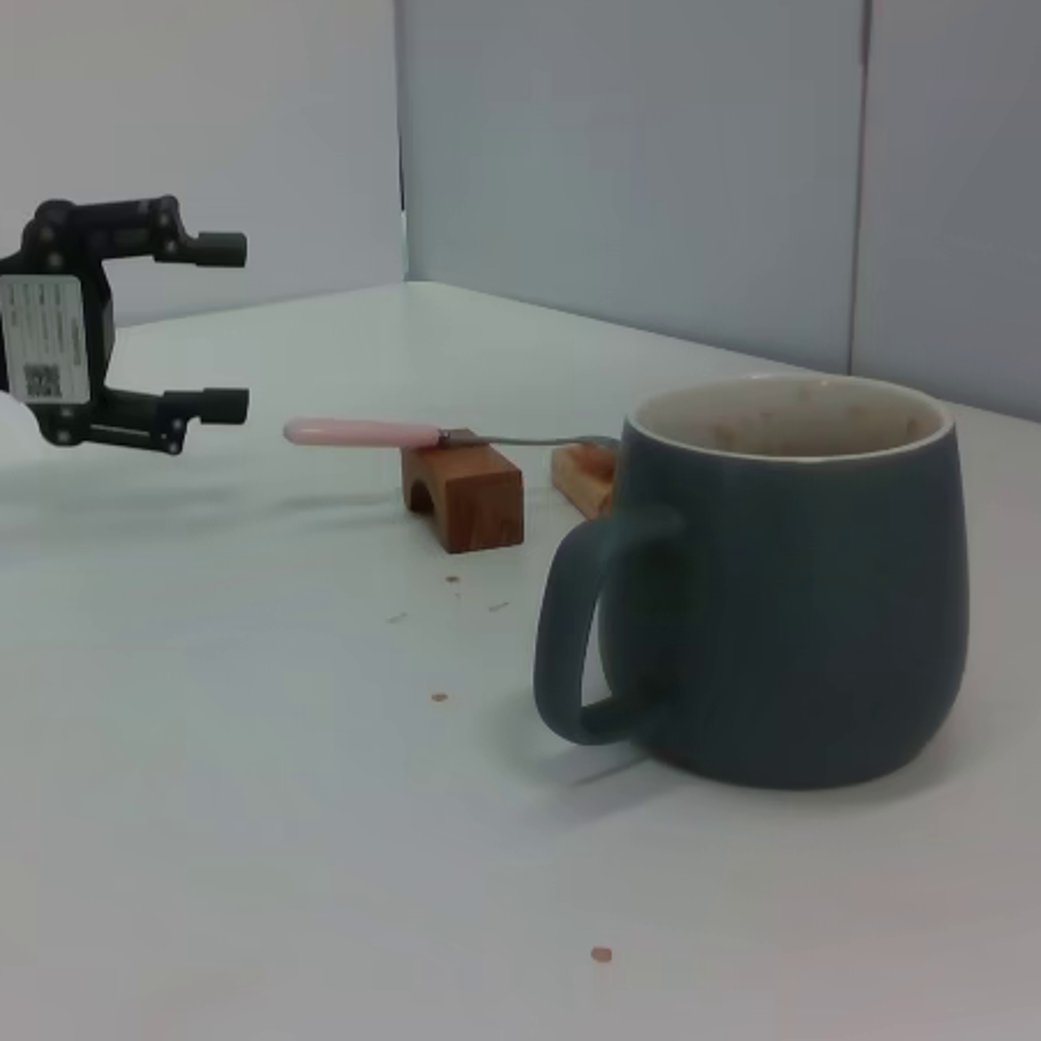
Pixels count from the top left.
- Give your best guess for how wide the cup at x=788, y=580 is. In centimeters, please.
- 10.5 centimeters
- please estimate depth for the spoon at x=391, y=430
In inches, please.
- 21.4 inches
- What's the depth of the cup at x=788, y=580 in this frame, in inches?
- 13.1 inches
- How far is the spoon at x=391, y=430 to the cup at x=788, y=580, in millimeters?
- 233 millimeters
